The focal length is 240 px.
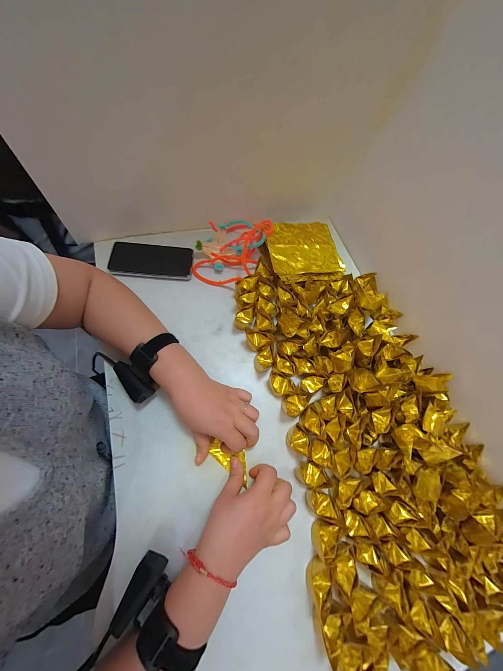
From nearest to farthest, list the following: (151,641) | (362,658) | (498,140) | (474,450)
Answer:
(151,641) < (362,658) < (474,450) < (498,140)

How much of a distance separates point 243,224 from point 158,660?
650 millimetres

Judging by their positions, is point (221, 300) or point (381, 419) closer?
point (381, 419)

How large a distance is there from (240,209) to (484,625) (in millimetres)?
822

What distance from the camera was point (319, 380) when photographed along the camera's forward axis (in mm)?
419

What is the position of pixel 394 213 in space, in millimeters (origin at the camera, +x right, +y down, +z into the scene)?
(374, -319, 616)

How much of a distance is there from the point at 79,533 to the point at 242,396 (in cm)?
24.0

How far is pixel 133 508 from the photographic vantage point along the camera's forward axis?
1.087 ft

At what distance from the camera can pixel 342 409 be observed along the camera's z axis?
0.41 m

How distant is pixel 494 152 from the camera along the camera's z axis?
46.1 cm

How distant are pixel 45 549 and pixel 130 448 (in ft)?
0.53

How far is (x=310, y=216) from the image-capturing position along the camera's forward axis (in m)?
0.64

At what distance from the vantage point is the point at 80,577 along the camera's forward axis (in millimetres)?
365

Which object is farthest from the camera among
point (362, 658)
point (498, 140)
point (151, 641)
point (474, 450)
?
point (498, 140)

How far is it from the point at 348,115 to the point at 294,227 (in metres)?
0.20

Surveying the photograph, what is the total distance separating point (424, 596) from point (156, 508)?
39.0 centimetres

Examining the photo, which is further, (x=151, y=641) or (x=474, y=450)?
(x=474, y=450)

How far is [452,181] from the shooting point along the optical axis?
1.710 feet

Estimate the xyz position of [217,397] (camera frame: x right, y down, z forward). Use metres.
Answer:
(-0.051, 0.094, 0.362)

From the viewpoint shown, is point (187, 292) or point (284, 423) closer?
point (284, 423)

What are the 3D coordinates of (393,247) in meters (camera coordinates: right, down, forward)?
(0.415, -0.256, 0.686)

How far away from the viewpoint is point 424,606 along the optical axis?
31.5 centimetres

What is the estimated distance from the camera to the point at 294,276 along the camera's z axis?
1.617ft
